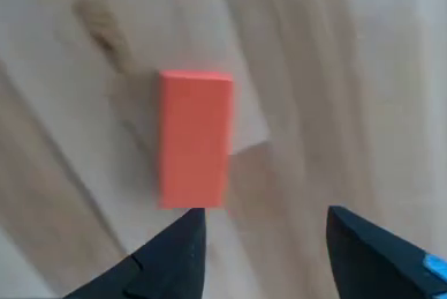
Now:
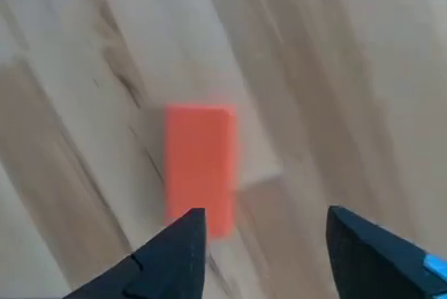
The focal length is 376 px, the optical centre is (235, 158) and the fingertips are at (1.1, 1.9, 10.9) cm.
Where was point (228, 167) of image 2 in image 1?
[225, 141]
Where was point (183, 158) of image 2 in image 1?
[181, 134]
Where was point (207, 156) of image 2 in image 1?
[207, 131]
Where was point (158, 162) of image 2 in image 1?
[145, 135]
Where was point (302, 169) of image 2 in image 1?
[286, 138]
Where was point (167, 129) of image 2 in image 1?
[160, 99]
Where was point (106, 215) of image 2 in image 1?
[77, 189]
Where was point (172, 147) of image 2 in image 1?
[169, 121]
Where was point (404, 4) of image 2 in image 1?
out of view
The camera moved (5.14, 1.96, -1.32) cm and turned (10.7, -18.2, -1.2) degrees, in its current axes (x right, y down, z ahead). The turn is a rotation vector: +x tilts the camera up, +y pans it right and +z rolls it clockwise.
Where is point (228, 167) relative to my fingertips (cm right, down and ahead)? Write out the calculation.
Same point in image 1: (225, 141)
Lens distortion: small
Without the rotation = (225, 141) rotated by (-10.7, 18.2, 1.2) degrees = (348, 214)
Disparity in x = 348 - 228 = 120 px
Pixels from centre = 348 - 235 = 113 px
Depth = (focal length · move right - pixels from centre · move ahead) / disparity = (376 · 5.14 - 113 · (-1.32)) / 120 = (1932.64 - (-149.16)) / 120 = 2081.8 / 120 = 17.3 cm
Right of the camera = (x - centre x) · depth / focal length = (228 - 235) · 17.3 / 376 = -0.3 cm
Down from the camera = (y - centre y) · depth / focal length = (167 - 158) · 17.3 / 376 = 0.4 cm
Offset = (right, down, depth) - fingertips = (-0.3, 0.4, 17.3) - (1.1, 1.9, 10.9) = (-1.4, -1.5, 6.4) cm
If I closed now, would that point be between the fingertips? no
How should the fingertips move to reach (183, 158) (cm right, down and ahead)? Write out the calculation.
Same point in image 1: (181, 134)
Lens distortion: small
Without the rotation = (181, 134) rotated by (-10.7, 18.2, 1.2) degrees = (302, 205)
Disparity in x = 302 - 183 = 119 px
Pixels from centre = 302 - 235 = 67 px
Depth = (focal length · move right - pixels from centre · move ahead) / disparity = (376 · 5.14 - 67 · (-1.32)) / 119 = (1932.64 - (-88.44)) / 119 = 2021.08 / 119 = 17.0 cm
Right of the camera = (x - centre x) · depth / focal length = (183 - 235) · 17.0 / 376 = -2.4 cm
Down from the camera = (y - centre y) · depth / focal length = (158 - 158) · 17.0 / 376 = 0.0 cm
Offset = (right, down, depth) - fingertips = (-2.4, 0.0, 17.0) - (1.1, 1.9, 10.9) = (-3.5, -1.9, 6.1) cm
If I closed now, would that point be between the fingertips? no
